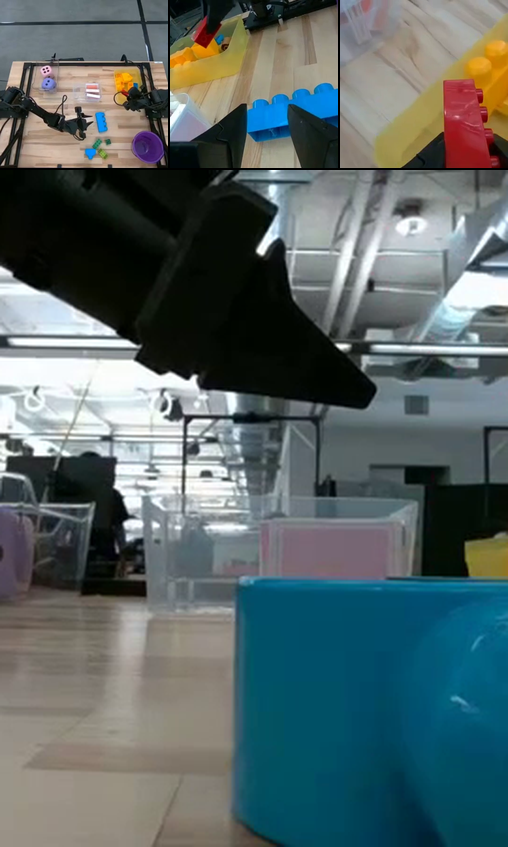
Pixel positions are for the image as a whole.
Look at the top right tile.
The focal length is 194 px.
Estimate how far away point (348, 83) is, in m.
0.224
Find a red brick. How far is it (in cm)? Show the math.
Pixel: (465, 133)
Edge pixels: (444, 142), (493, 140)
Apparent span = sqrt((493 - 444)^2 + (142 - 140)^2) = 49 px
Physical span: about 2.3 cm
Depth = focal length * physical span / apparent span = 194 * 2.3 / 49 = 9.1 cm
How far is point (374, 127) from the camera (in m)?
0.208
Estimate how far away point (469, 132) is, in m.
0.092
